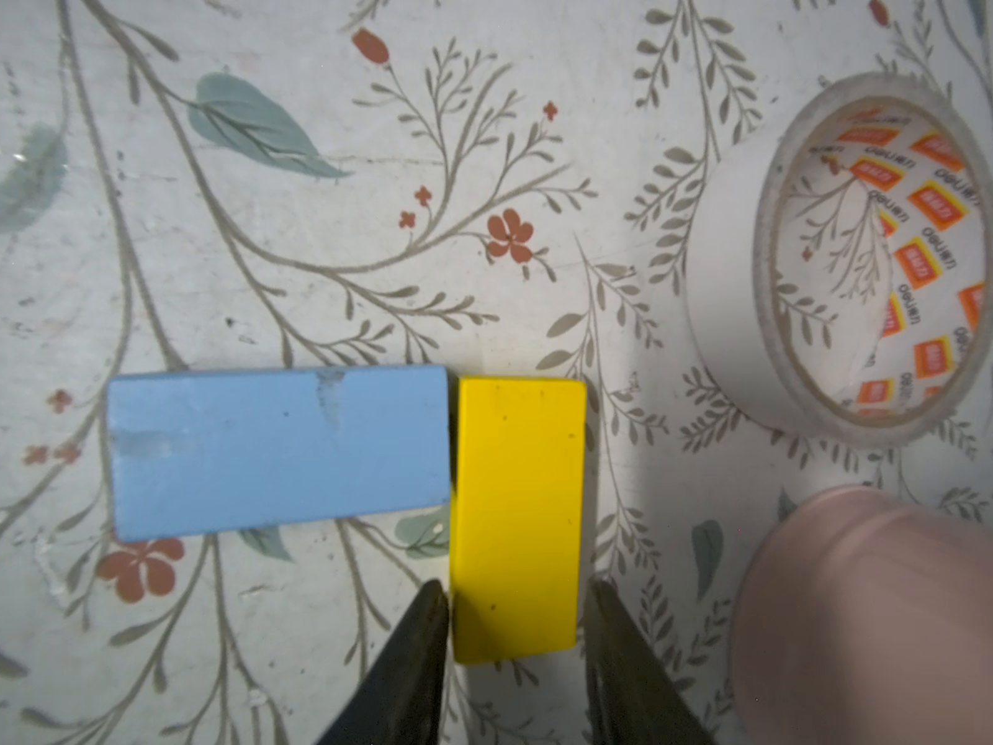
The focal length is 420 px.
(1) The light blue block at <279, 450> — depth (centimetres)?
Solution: 8.2 centimeters.
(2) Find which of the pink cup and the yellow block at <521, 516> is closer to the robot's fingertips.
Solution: The yellow block.
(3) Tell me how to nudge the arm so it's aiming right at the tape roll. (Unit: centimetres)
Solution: 10.7 centimeters right, 5.6 centimeters up.
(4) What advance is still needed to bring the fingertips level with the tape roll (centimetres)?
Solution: 7.7 centimeters.
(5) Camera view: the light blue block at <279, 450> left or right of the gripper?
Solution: Left.
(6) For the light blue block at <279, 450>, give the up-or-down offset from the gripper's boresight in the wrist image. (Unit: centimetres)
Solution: 3.7 centimeters up.
